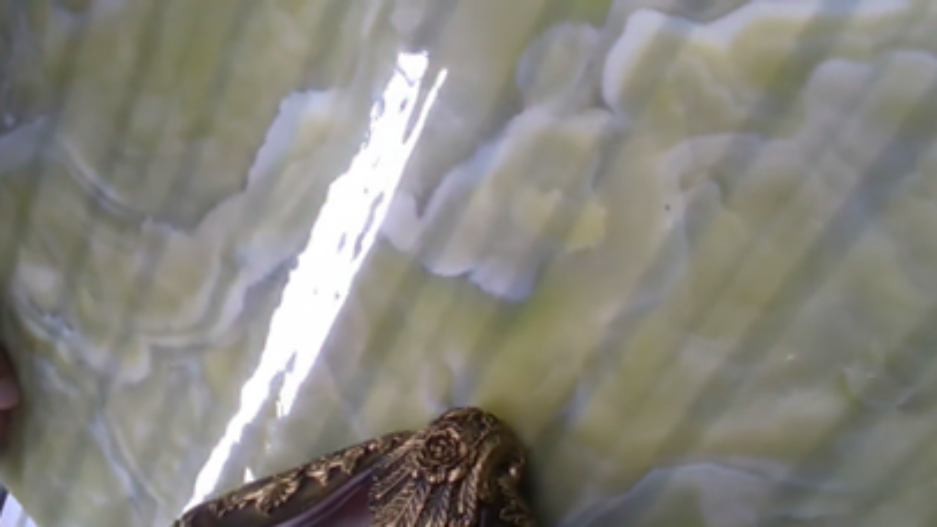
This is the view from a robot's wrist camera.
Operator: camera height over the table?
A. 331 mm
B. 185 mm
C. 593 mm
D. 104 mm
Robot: A.
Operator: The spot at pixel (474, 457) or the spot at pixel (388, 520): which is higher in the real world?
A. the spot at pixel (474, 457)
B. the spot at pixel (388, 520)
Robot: B.
